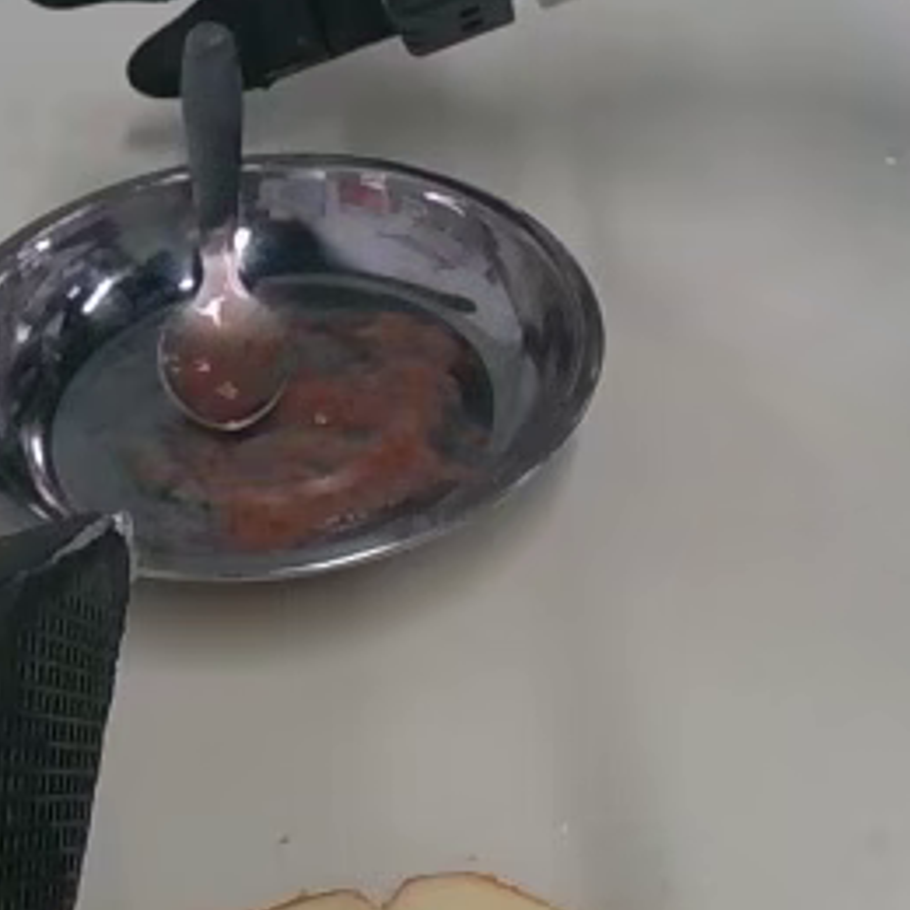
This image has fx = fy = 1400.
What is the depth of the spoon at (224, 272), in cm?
28.8
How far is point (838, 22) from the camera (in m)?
0.445
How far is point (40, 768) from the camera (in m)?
0.081
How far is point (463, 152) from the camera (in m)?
0.383
